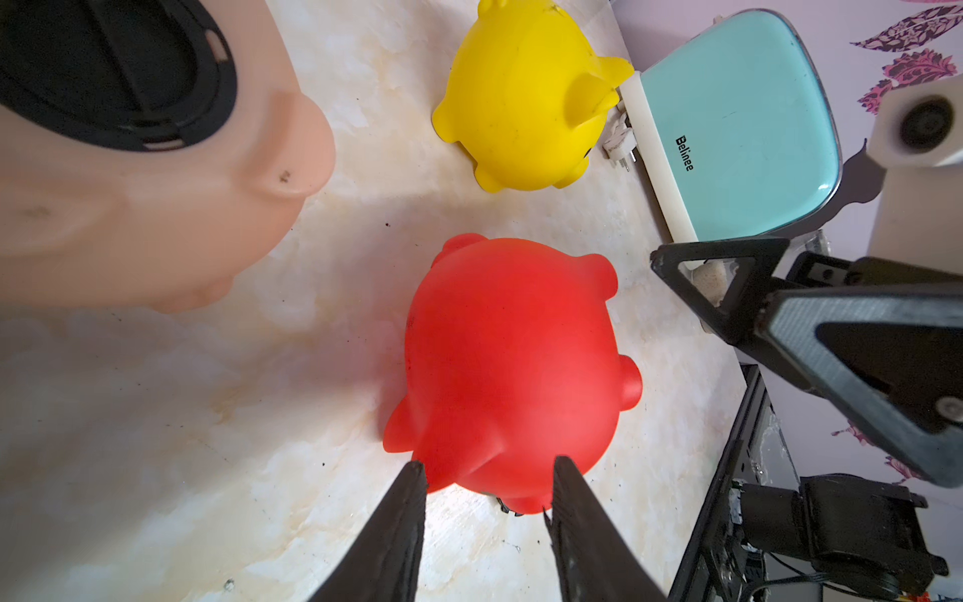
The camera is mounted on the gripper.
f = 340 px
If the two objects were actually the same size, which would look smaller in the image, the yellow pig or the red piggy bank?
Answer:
the yellow pig
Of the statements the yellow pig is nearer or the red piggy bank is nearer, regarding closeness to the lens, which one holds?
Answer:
the red piggy bank is nearer
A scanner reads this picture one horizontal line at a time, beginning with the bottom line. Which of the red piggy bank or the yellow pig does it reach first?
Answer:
the red piggy bank
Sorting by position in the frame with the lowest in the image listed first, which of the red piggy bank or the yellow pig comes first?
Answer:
the red piggy bank
